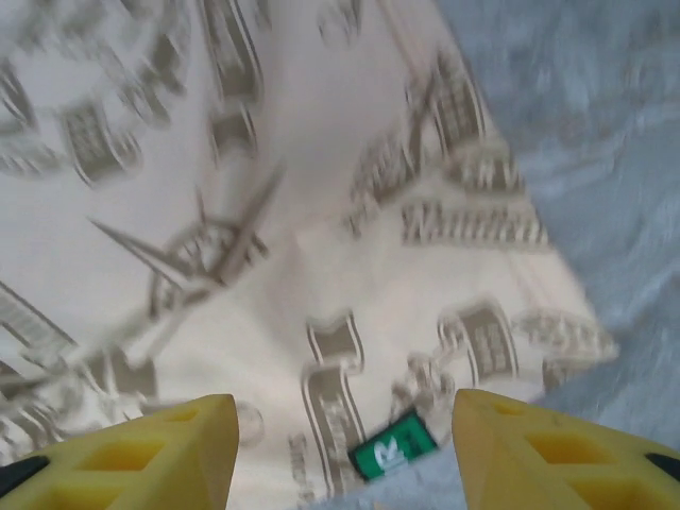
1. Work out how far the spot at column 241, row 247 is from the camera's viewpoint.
17.3 cm.
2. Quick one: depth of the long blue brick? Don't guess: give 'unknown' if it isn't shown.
unknown
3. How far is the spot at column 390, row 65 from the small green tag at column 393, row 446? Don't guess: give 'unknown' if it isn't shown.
16.1 cm.
